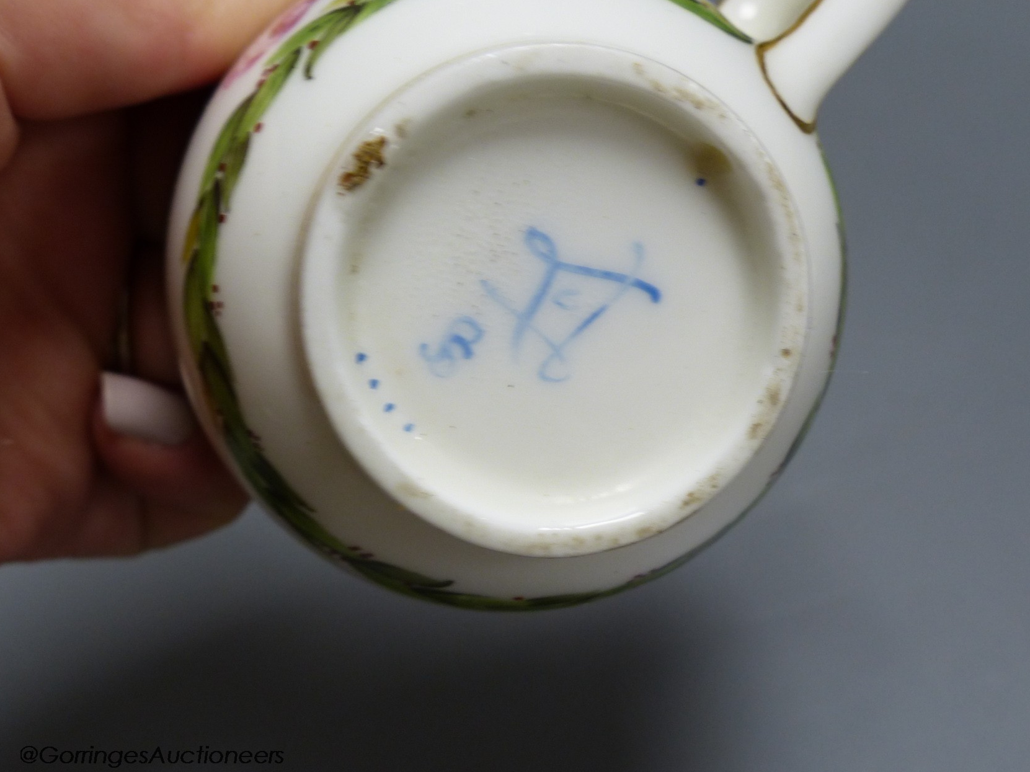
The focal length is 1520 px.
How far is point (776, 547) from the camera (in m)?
0.22
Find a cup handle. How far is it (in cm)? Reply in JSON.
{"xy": [823, 6], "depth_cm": 14.9}
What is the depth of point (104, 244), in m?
0.21
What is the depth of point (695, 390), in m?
0.14
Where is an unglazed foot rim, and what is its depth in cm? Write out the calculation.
Location: (552, 299)
Edge pixels: (540, 554), (567, 47)
Size in the image = √((567 - 540)² + (554 - 47)²) = 508 px
Actual size ≈ 4.7 cm
Distance from the camera = focal length · actual size / size in the image = 1520 · 4.7 / 508 = 14.1 cm
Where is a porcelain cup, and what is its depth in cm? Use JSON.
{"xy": [524, 254], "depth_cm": 13.9}
